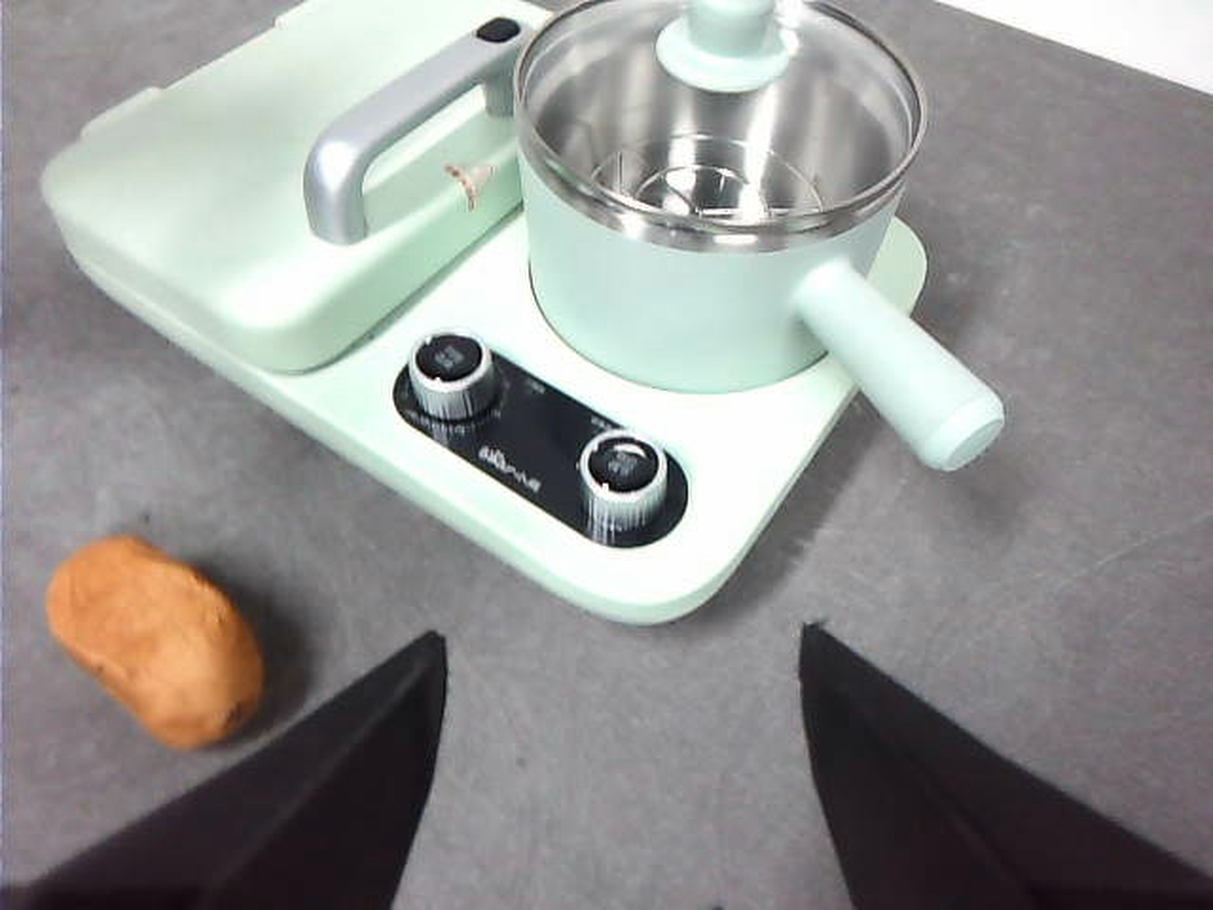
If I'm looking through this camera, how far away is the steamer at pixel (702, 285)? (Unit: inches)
12.1in.
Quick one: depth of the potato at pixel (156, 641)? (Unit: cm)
30.3cm.
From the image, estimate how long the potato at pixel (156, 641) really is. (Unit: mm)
91mm.
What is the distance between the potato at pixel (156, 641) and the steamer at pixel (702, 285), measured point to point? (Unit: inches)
9.1in.
